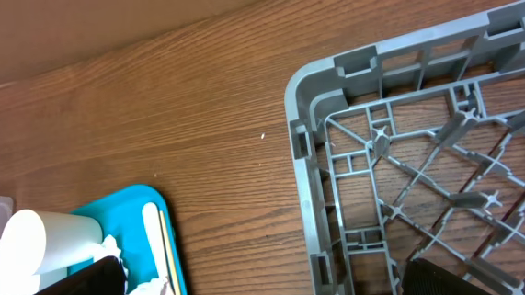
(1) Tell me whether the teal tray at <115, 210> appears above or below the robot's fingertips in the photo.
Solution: above
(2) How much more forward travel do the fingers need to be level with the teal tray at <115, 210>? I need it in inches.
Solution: 10.3
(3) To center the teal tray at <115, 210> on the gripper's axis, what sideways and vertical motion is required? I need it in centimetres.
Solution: left by 20.0 / down by 15.1
